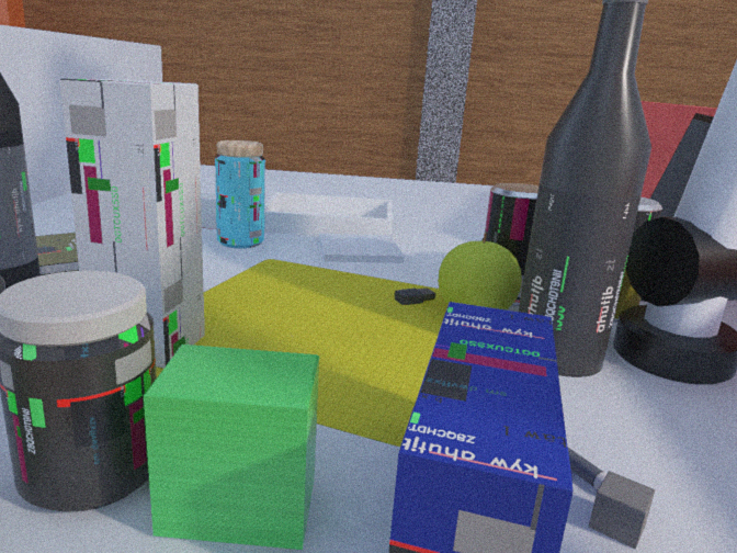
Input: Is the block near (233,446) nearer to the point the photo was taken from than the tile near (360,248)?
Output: yes
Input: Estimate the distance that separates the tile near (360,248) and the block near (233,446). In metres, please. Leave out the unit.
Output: 0.518
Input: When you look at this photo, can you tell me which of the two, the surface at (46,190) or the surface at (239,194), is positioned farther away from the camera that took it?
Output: surface at (46,190)
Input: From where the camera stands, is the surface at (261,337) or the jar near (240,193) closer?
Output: surface at (261,337)
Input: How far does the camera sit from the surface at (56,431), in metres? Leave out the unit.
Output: 0.275
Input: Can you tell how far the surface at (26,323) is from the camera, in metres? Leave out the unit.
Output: 0.260
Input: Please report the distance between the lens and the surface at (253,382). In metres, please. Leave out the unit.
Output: 0.276
